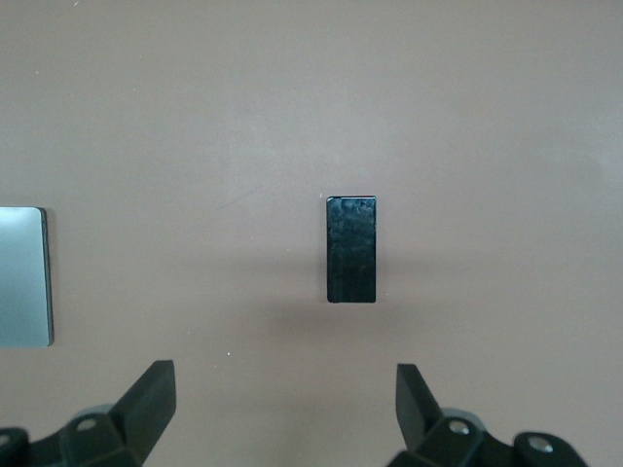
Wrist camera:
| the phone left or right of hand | right |
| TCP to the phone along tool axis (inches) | 15.3 |
